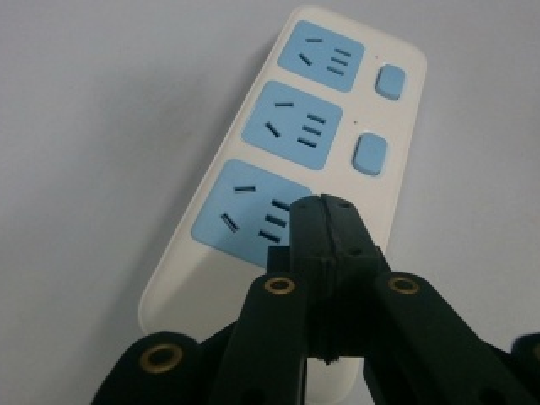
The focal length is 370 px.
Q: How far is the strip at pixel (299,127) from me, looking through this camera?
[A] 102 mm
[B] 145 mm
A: [B]
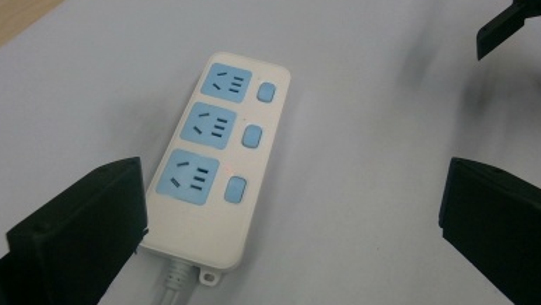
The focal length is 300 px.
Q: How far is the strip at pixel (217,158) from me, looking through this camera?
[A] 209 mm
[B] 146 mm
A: [A]
